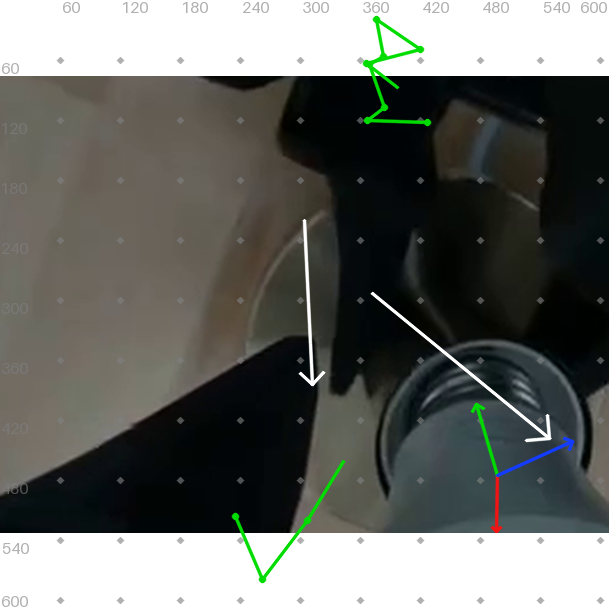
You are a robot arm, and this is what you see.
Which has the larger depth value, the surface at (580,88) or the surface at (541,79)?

The surface at (541,79)

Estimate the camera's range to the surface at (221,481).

About 7.9 cm

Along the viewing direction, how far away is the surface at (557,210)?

About 8.7 cm

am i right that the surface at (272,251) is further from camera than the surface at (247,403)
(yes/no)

Yes

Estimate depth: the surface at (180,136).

About 20.2 cm

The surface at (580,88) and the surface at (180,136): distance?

About 13.0 cm

